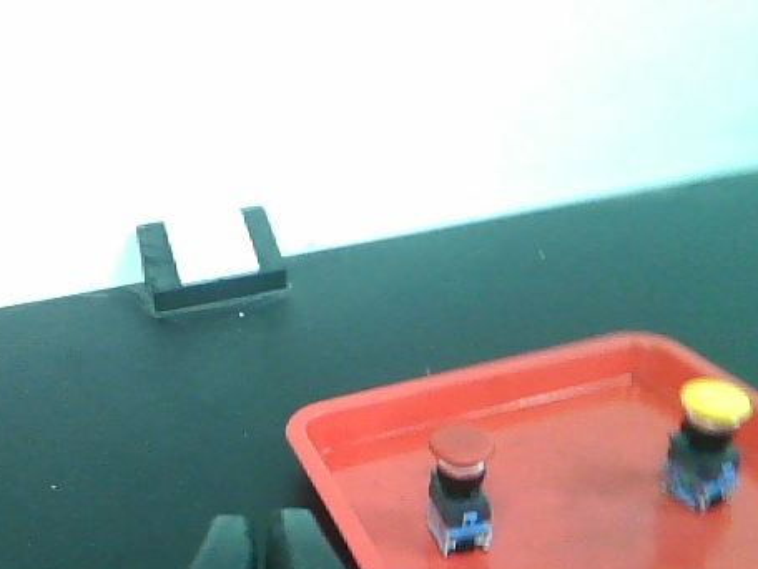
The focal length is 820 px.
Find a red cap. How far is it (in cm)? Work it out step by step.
Location: (459, 445)
Edges: (429, 445), (492, 445)
Size in pixels = 492 - 429 = 63 px
True size ~ 3.7 cm
Depth = focal length * true size / size in pixels = 820 * 3.7 / 63 = 48.2 cm
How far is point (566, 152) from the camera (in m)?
1.01
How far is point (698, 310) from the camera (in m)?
0.77
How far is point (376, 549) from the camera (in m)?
0.52
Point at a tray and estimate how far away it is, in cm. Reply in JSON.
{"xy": [597, 561], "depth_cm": 49.8}
